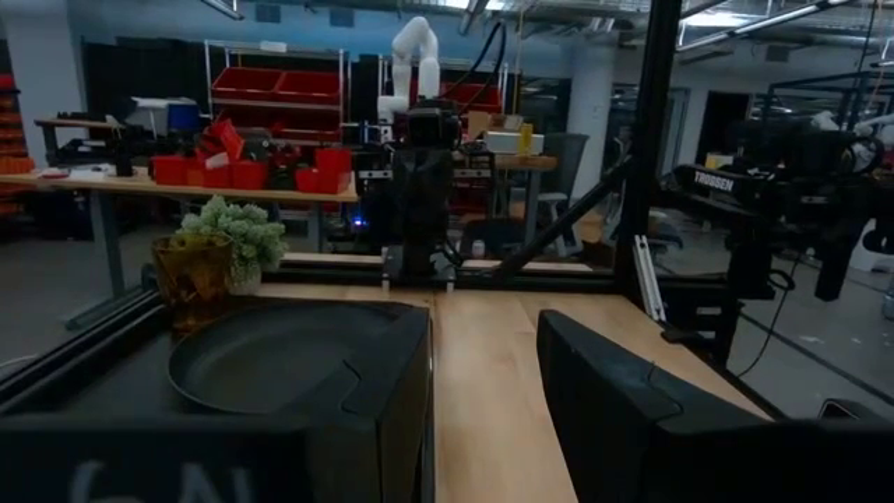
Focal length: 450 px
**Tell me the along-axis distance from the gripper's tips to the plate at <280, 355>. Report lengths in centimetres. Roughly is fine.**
Something like 34 centimetres.

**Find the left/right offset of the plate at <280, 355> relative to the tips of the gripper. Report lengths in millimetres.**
That's 201 millimetres left.

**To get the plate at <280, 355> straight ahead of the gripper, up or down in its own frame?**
The gripper should go down.

